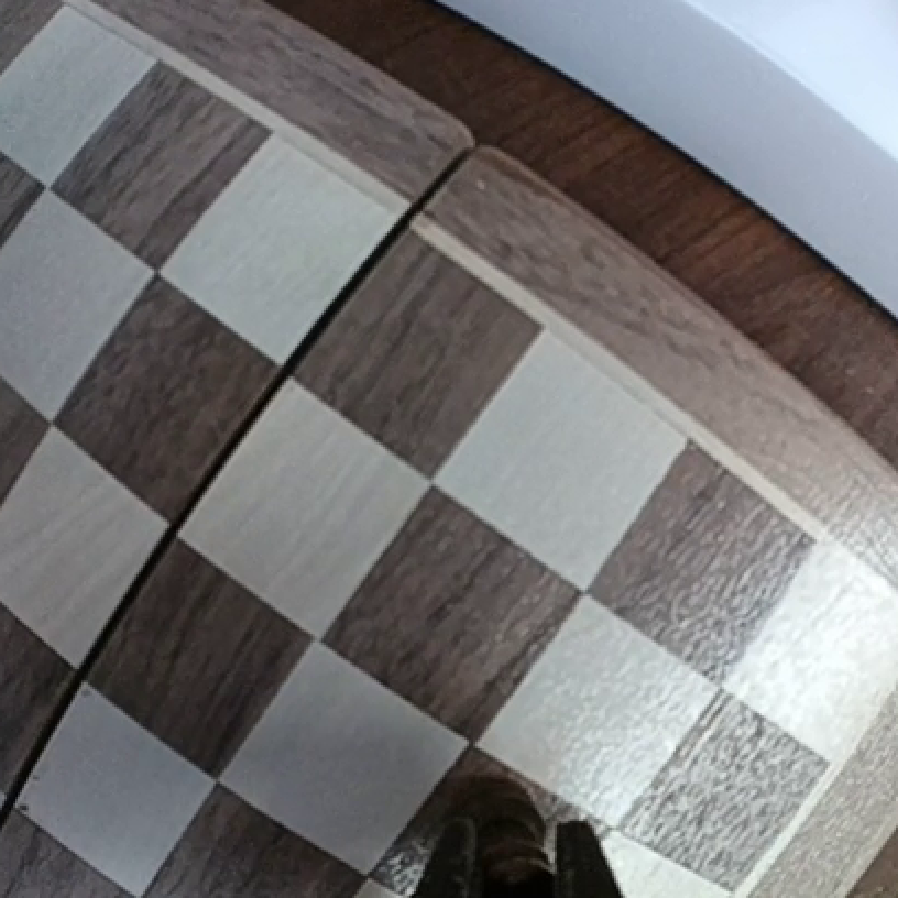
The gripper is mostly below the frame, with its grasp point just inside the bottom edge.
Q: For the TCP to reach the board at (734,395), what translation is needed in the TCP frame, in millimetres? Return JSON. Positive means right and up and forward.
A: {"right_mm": 36, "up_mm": 48, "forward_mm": 53}
